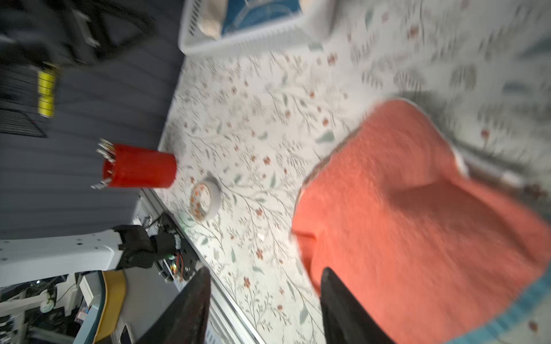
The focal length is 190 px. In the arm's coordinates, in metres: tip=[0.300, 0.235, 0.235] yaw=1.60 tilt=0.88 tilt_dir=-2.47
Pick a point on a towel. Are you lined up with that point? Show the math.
Towel: at (435, 248)
Going straight down, the gripper lands at: (349, 236)
Offset right in the image ≈ 0.078 m
Offset up in the image ≈ -0.005 m
Image right, in the arm's axes = (cos(yaw), sin(yaw)) = (cos(1.60), sin(1.60)) = (-0.029, 1.000)
Image up, in the arm's axes = (-sin(yaw), cos(yaw)) = (-1.000, -0.029)
Move = offset right * image right + offset up * image up = 0.078 * (-0.029, 1.000) + (-0.005) * (-1.000, -0.029) = (0.003, 0.078) m
New position = tip + move = (0.300, 0.235) + (0.003, 0.078) = (0.303, 0.313) m
Length of the move = sqrt(0.003^2 + 0.078^2) = 0.078 m
Lined up (within 0.02 m)? 0.078 >= 0.02, so no
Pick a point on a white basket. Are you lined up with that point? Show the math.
White basket: at (303, 27)
Going straight down, the gripper lands at: (349, 236)
Offset right in the image ≈ -0.027 m
Offset up in the image ≈ 0.257 m
Image right, in the arm's axes = (cos(yaw), sin(yaw)) = (cos(1.60), sin(1.60)) = (-0.029, 1.000)
Image up, in the arm's axes = (-sin(yaw), cos(yaw)) = (-1.000, -0.029)
Move = offset right * image right + offset up * image up = -0.027 * (-0.029, 1.000) + 0.257 * (-1.000, -0.029) = (-0.256, -0.034) m
New position = tip + move = (0.300, 0.235) + (-0.256, -0.034) = (0.044, 0.201) m
Length of the move = sqrt((-0.256)^2 + (-0.034)^2) = 0.258 m
Lined up (within 0.02 m)? 0.258 >= 0.02, so no
